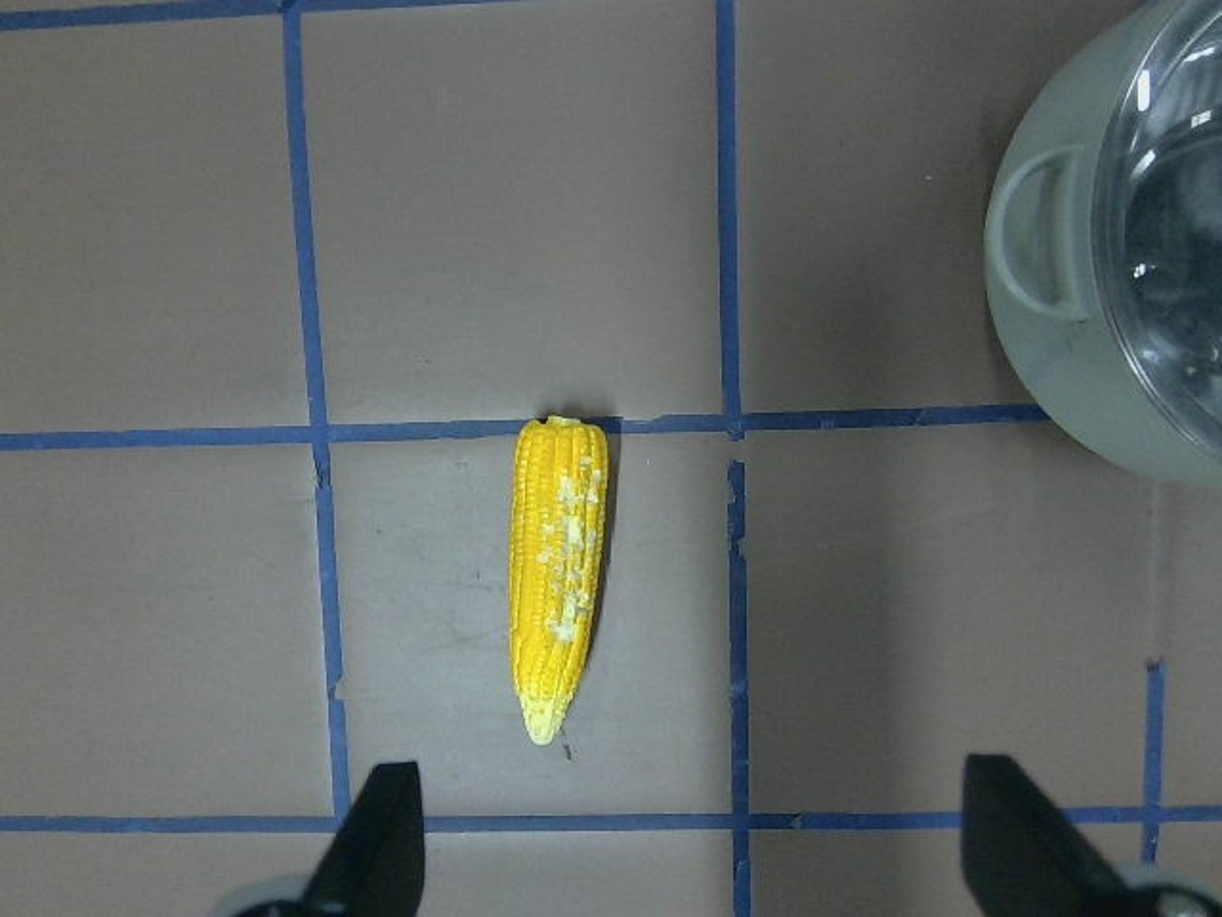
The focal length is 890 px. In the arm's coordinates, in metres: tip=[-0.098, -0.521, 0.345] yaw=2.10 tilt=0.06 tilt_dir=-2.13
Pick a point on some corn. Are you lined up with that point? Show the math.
Corn: pixel (558, 520)
Where the gripper would land: (661, 526)
Gap right in the picture ≈ -0.054 m
Gap up in the picture ≈ 0.011 m
Picture right, in the arm's axes = (cos(yaw), sin(yaw)) = (cos(2.10), sin(2.10)) = (-0.505, 0.863)
Picture up, in the arm's axes = (-sin(yaw), cos(yaw)) = (-0.863, -0.505)
Move = gap right · picture right + gap up · picture up = -0.054 · (-0.505, 0.863) + 0.011 · (-0.863, -0.505) = (0.018, -0.052) m
New position = tip + move = (-0.098, -0.521) + (0.018, -0.052) = (-0.080, -0.573) m
Distance to move = √(0.018² + (-0.052)²) = 0.055 m
Lined up (within 0.02 m)? 0.055 ≥ 0.02, so no
